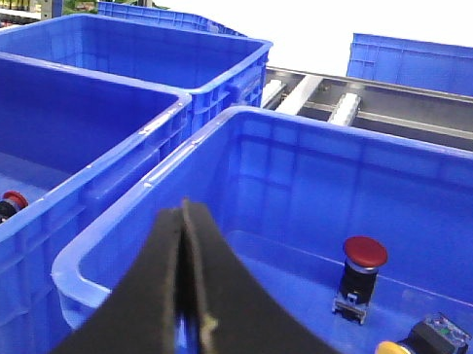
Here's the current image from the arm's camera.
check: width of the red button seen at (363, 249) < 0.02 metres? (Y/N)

N

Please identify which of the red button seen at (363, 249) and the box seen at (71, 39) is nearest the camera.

the red button

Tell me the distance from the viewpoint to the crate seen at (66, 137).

0.666 metres

